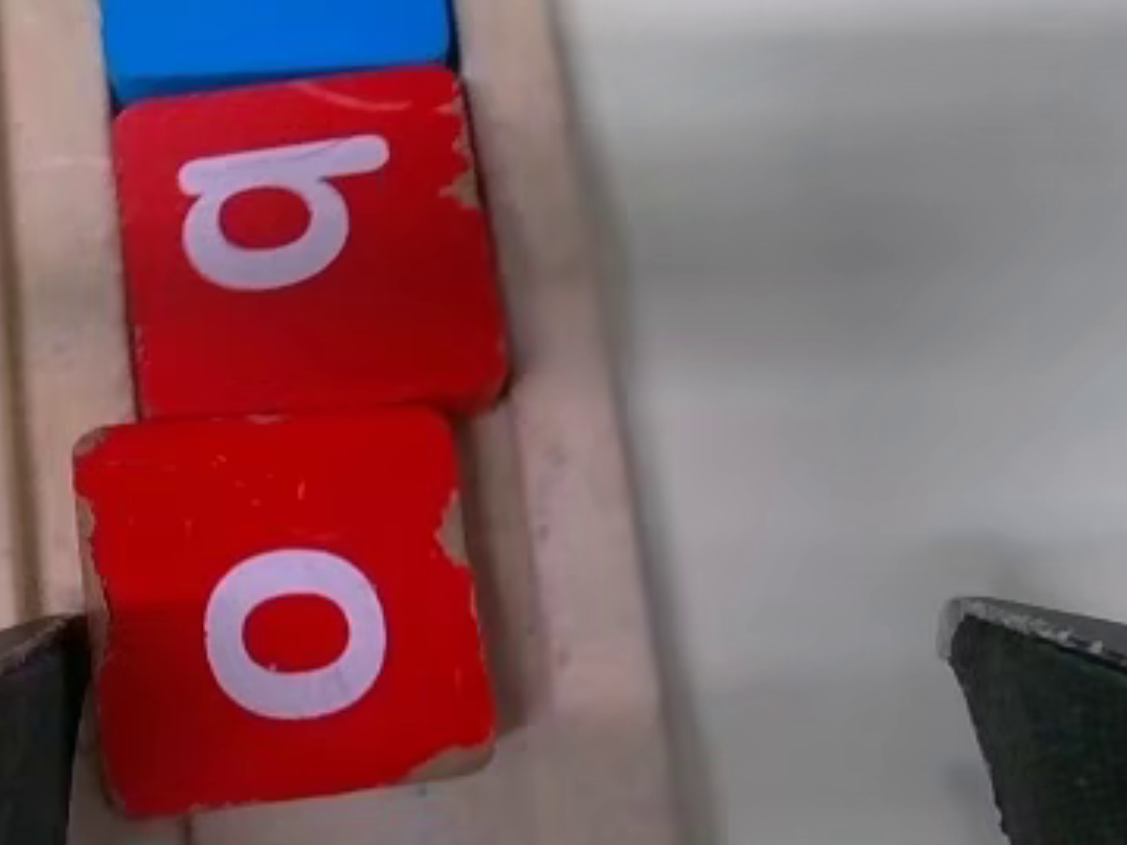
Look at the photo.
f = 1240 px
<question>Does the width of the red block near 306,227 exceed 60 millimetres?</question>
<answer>no</answer>
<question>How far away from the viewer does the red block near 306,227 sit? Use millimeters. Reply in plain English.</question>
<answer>It's about 110 millimetres away.</answer>
